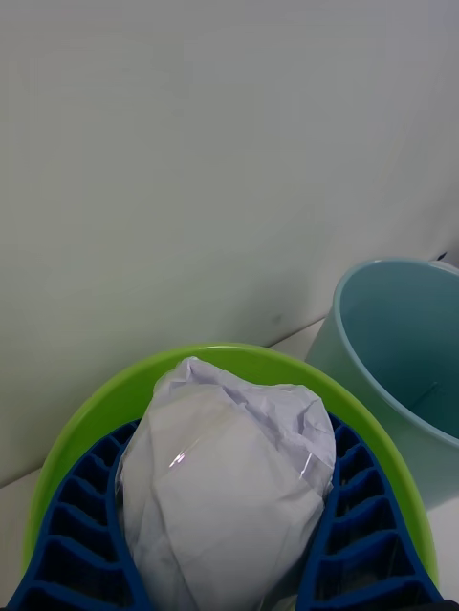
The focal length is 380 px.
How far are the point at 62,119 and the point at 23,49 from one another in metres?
0.031

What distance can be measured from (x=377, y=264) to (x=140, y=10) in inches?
8.75

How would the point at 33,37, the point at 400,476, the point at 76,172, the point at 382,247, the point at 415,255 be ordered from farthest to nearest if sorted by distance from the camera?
the point at 415,255 → the point at 382,247 → the point at 76,172 → the point at 400,476 → the point at 33,37

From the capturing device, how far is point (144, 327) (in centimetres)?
32.0

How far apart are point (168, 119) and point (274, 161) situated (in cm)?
10.0

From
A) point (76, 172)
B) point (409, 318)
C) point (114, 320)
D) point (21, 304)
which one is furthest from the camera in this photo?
point (409, 318)

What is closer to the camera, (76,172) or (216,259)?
(76,172)

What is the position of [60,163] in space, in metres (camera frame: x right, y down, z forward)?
(-0.086, -0.074, 0.192)

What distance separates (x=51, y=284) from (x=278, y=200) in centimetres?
19.0

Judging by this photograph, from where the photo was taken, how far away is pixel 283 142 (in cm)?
27.7

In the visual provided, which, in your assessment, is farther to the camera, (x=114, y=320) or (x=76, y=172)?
(x=114, y=320)

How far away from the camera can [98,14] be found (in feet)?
0.528

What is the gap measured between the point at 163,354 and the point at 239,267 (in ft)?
0.546

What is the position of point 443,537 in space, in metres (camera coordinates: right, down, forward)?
(0.215, 0.231, 0.372)

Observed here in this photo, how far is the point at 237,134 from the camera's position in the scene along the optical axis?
24.7 centimetres

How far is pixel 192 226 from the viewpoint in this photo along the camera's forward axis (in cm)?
27.8

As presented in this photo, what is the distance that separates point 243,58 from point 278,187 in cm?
10.8

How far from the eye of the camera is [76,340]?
281mm

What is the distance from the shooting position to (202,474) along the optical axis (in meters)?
0.086

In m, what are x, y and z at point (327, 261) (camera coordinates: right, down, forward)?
(0.118, -0.055, 0.444)

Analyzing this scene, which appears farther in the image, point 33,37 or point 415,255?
point 415,255

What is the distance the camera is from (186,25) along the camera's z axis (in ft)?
0.606

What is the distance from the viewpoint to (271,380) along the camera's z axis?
220mm
